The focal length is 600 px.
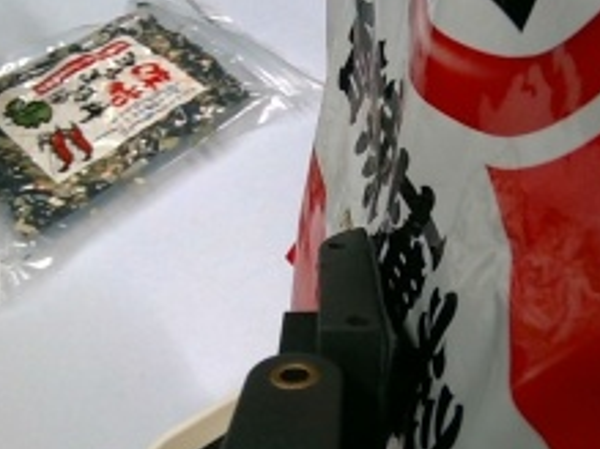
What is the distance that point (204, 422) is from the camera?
24.4 cm

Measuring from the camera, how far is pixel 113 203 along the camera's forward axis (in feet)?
1.235

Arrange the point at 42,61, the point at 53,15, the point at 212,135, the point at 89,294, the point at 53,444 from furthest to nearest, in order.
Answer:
the point at 53,15 > the point at 42,61 > the point at 212,135 > the point at 89,294 > the point at 53,444

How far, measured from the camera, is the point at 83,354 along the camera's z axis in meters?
0.322

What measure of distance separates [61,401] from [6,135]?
19.6 cm

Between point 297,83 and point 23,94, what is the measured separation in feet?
0.632

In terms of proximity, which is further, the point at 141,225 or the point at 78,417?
the point at 141,225

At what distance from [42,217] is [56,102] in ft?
0.320

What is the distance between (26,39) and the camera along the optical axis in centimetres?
49.5

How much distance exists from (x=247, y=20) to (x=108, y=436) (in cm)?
34.4

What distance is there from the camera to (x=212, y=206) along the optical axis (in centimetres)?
37.9

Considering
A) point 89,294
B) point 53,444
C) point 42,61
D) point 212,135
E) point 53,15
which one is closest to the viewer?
point 53,444

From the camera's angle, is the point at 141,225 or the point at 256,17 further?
the point at 256,17

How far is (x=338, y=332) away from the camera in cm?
8.2

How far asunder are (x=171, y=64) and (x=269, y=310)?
8.54 inches

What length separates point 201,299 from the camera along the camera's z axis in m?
0.338

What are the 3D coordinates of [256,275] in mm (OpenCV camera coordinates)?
(-24, 29, 345)

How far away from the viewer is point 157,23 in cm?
48.4

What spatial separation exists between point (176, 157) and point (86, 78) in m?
0.104

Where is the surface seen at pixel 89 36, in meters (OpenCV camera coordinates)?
(-0.161, -0.144, 0.472)

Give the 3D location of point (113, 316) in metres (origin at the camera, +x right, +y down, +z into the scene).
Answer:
(-0.102, 0.051, 0.335)

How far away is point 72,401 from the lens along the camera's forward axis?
307mm
